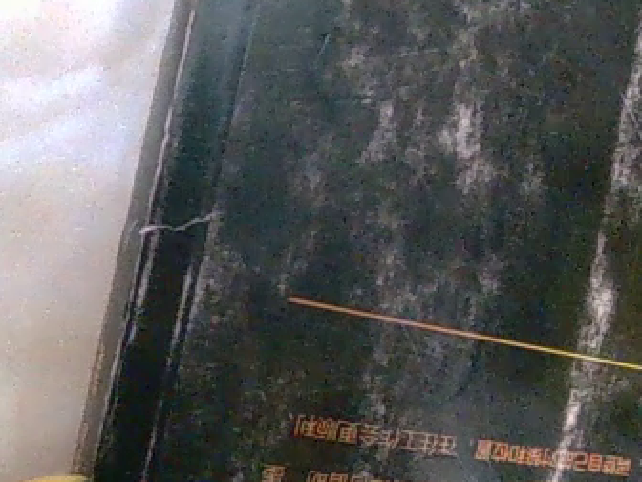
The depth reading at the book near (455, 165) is 0.108 metres.
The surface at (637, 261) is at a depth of 0.121 metres.
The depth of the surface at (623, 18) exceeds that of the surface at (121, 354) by 0.026 metres.
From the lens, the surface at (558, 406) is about 0.117 metres away.
